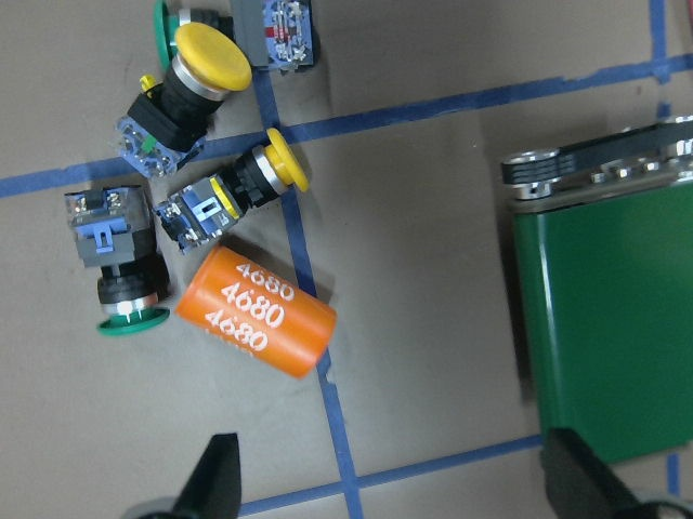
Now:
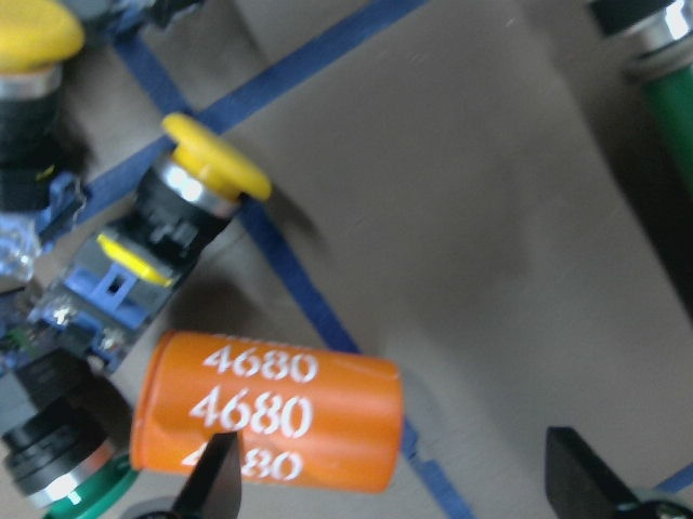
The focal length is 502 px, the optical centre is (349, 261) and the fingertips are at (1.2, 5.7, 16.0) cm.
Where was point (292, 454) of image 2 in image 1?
[264, 335]
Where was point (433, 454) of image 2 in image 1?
[335, 379]
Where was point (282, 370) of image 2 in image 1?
[275, 288]
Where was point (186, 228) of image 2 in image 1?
[257, 192]
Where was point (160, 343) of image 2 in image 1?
[214, 249]
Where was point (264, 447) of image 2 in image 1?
[251, 325]
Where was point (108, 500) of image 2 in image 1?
[145, 325]
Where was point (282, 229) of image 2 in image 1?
[302, 212]
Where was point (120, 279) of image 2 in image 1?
[212, 206]
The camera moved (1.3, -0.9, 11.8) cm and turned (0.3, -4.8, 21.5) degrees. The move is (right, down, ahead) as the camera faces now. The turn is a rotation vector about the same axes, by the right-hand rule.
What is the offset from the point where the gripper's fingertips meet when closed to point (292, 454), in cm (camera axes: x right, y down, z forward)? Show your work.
Same point in image 1: (264, 335)
Lens distortion: small
Corrected for the turn = (264, 335) rotated by (-0.3, 4.8, -21.5) degrees = (339, 355)
Disparity in y = 355 - 454 = -99 px
Pixels from centre = 355 - 261 = 94 px
Depth = (focal length * move down - pixels from centre * move ahead) / disparity = (502 * (-0.9) - 94 * 11.8) / (-99) = (-451.8 - 1109.2) / (-99) = -1561 / (-99) = 15.8 cm
Right of the camera = (x - centre x) * depth / focal length = (292 - 349) * 15.8 / 502 = -1.8 cm
Down from the camera = (y - centre y) * depth / focal length = (454 - 261) * 15.8 / 502 = 6.1 cm
From the fingertips = (right, down, depth) - fingertips = (-1.8, 6.1, 15.8) - (1.2, 5.7, 16.0) = (-3.0, 0.4, -0.2) cm
Between the fingers? maybe
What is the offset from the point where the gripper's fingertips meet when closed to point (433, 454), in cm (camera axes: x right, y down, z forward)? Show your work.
Same point in image 1: (335, 379)
Lens distortion: small
Corrected for the turn = (335, 379) rotated by (-0.3, 4.8, -21.5) degrees = (421, 371)
Disparity in y = 371 - 454 = -83 px
Pixels from centre = 371 - 261 = 110 px
Depth = (focal length * move down - pixels from centre * move ahead) / disparity = (502 * (-0.9) - 110 * 11.8) / (-83) = (-451.8 - 1298) / (-83) = -1749.8 / (-83) = 21.1 cm
Right of the camera = (x - centre x) * depth / focal length = (433 - 349) * 21.1 / 502 = 3.5 cm
Down from the camera = (y - centre y) * depth / focal length = (454 - 261) * 21.1 / 502 = 8.1 cm
From the fingertips = (right, down, depth) - fingertips = (3.5, 8.1, 21.1) - (1.2, 5.7, 16.0) = (2.3, 2.4, 5.1) cm
Between the fingers? no
